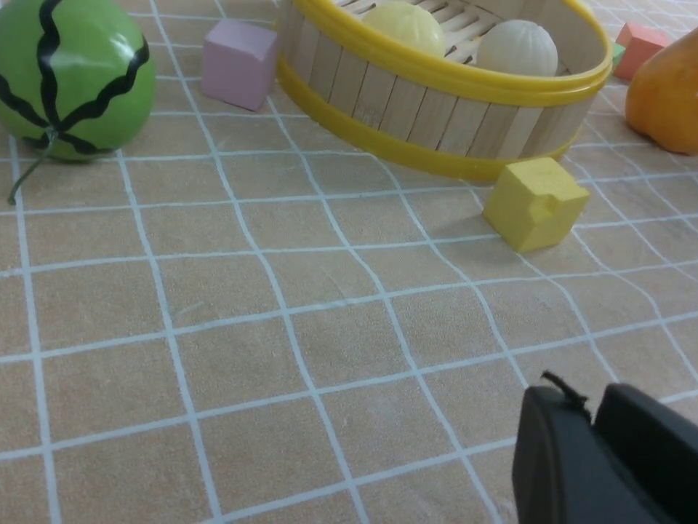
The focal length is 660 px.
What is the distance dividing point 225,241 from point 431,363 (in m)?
0.106

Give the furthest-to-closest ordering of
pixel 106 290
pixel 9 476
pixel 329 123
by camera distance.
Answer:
pixel 329 123 > pixel 106 290 > pixel 9 476

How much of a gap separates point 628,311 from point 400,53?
6.88 inches

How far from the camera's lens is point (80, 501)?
7.80 inches

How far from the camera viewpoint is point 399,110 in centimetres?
36.1

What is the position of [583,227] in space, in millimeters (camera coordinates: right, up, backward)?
(134, 20, -383)

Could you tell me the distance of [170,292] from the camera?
0.265m

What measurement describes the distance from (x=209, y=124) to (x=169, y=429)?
0.189 meters

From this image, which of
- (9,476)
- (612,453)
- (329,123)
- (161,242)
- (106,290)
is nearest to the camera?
(612,453)

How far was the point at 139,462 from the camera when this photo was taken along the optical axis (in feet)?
0.696

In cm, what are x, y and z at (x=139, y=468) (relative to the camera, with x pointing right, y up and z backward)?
(-6.8, -6.7, -21.1)

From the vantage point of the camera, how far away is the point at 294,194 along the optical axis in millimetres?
332

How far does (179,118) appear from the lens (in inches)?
13.91

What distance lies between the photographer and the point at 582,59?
1.464 feet

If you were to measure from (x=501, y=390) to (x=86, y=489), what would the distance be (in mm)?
163

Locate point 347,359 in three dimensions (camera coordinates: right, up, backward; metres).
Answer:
(0.000, -0.039, -0.265)

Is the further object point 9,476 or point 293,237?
point 293,237

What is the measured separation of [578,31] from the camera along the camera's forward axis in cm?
46.0

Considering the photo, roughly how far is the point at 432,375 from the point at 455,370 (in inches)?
0.47

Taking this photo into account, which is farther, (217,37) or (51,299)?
(217,37)

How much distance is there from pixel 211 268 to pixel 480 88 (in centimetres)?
17.2

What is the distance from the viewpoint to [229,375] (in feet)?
0.802
